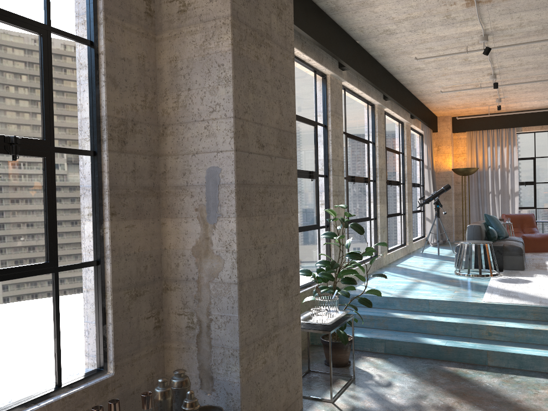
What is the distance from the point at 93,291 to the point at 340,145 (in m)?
4.29

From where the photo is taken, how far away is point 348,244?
490cm

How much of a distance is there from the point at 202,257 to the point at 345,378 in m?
2.08

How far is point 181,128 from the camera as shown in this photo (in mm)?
3117

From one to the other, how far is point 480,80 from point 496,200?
4459 mm

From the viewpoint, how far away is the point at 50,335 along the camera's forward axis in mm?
2519

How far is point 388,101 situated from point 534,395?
5701 millimetres

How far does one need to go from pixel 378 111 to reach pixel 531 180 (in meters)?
6.18

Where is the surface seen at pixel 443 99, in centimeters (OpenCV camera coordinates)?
(358, -224, 1040)

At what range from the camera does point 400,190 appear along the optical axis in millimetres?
9868

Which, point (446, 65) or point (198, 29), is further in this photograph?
point (446, 65)

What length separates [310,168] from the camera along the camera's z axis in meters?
5.66

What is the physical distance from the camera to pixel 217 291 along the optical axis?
3.01m

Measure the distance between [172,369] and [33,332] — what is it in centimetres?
102

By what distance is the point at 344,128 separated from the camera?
6795 mm

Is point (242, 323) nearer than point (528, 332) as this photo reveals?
Yes

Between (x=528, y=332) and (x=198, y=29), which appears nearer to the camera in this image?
(x=198, y=29)

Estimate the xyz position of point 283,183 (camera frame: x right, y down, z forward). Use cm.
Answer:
(7, -16, 354)

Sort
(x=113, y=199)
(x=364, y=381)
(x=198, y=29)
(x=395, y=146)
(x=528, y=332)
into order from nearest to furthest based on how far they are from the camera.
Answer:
(x=113, y=199) → (x=198, y=29) → (x=364, y=381) → (x=528, y=332) → (x=395, y=146)

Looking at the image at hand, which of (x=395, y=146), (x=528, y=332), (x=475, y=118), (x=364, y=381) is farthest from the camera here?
(x=475, y=118)

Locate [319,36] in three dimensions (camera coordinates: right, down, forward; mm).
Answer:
(489, -1801, 5240)

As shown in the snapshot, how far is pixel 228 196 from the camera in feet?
9.73

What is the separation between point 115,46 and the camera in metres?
2.87
